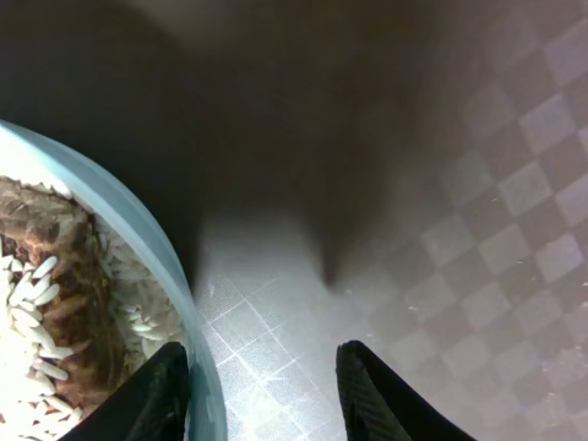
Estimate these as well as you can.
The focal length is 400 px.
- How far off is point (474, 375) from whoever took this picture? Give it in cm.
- Point (474, 375) is at a depth of 13.0 centimeters.
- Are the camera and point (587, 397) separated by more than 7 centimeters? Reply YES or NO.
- YES
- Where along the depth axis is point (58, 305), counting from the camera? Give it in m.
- The depth of point (58, 305) is 0.076 meters.
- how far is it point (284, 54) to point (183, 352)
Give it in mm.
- The distance of point (284, 54) from point (183, 352) is about 73 millimeters.
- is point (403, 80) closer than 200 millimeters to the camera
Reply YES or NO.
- YES
